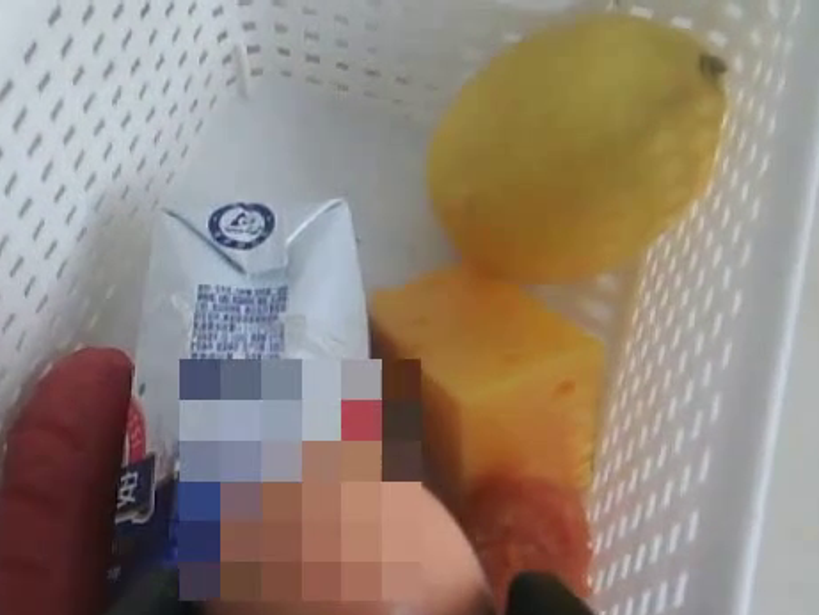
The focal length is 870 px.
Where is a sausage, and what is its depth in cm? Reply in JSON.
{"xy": [54, 505], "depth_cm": 17.7}
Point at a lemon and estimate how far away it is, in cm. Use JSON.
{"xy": [574, 150], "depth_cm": 18.2}
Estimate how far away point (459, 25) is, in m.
0.222
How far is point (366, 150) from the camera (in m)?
0.251
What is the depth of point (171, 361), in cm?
17.5
